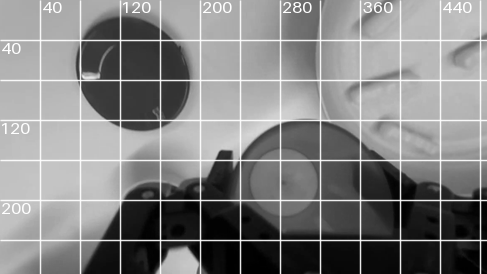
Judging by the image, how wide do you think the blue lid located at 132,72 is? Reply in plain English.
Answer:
I'd say 0.099 m.
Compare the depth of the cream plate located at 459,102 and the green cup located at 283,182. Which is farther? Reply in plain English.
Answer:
That's the cream plate.
